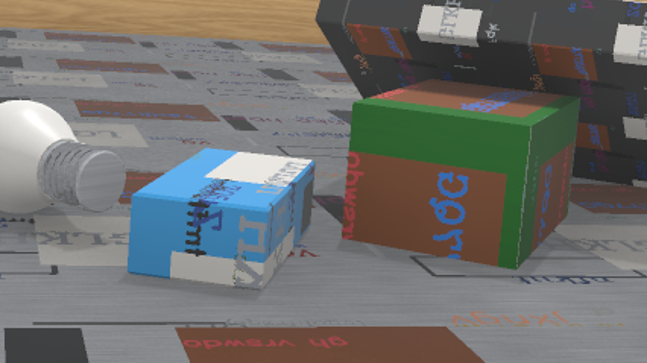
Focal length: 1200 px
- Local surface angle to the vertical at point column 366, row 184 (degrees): 0
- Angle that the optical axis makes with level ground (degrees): 12
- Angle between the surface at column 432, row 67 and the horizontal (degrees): 30
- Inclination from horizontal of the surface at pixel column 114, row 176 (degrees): 90
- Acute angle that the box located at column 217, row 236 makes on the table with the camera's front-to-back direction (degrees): 8
